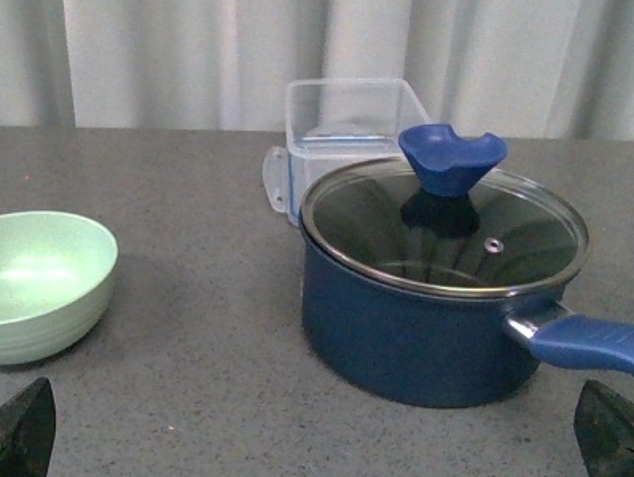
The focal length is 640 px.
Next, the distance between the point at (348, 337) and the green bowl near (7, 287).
Approximately 0.249 meters
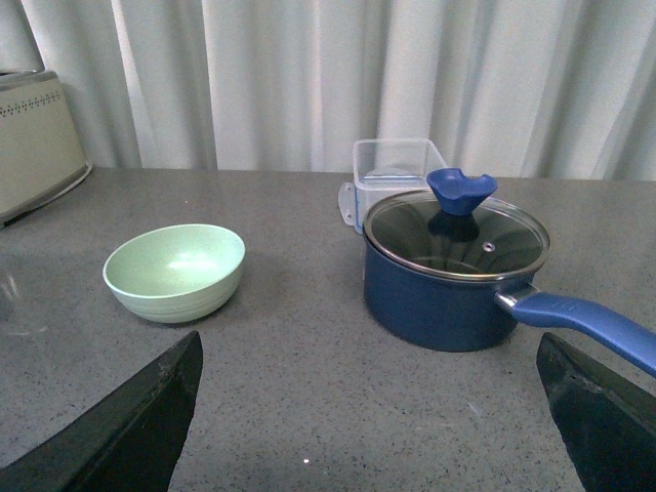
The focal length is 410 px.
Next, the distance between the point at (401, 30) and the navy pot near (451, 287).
Approximately 0.493 meters
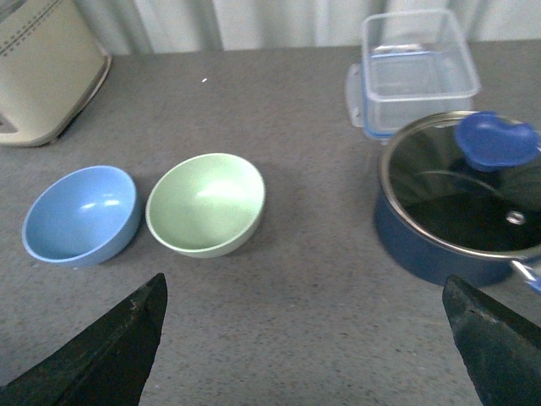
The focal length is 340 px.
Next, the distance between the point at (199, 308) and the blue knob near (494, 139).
Approximately 0.321 meters
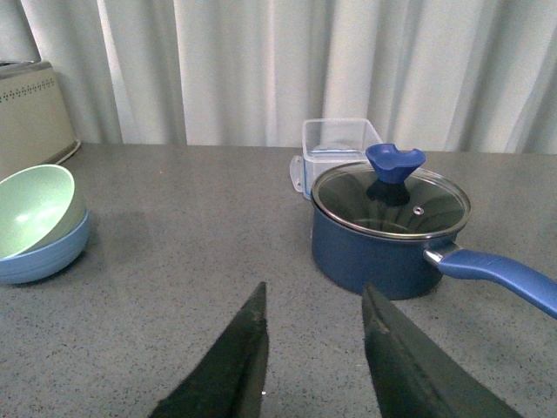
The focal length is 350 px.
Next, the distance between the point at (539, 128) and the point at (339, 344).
Approximately 0.734 meters
